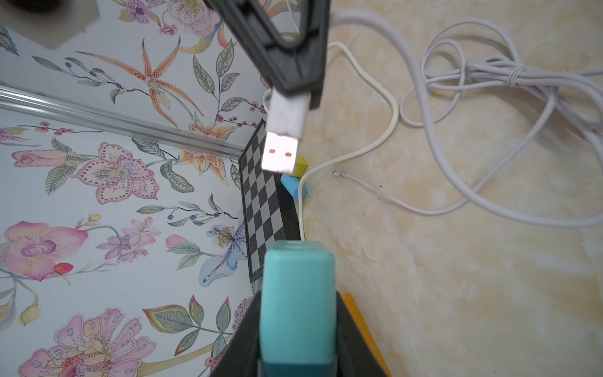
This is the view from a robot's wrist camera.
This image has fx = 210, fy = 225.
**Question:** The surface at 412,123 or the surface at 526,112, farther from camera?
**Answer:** surface at 412,123

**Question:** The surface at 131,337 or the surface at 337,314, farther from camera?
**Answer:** surface at 131,337

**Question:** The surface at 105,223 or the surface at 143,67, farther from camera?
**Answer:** surface at 143,67

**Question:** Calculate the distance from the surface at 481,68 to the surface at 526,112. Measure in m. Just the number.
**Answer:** 0.053

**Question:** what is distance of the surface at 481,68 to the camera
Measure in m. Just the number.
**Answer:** 0.195

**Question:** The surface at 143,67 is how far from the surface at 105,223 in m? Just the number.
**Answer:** 0.332

